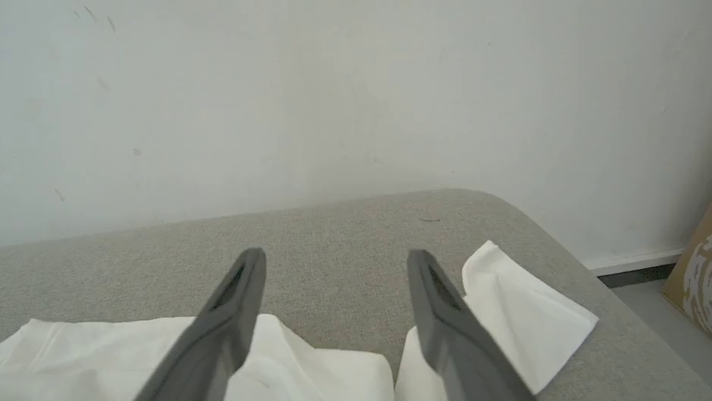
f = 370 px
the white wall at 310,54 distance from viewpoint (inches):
17.4
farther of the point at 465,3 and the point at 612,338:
point at 465,3
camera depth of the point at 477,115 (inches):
20.5
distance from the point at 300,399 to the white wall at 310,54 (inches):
14.9
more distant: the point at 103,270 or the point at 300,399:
point at 103,270
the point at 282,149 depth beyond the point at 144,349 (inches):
10.7
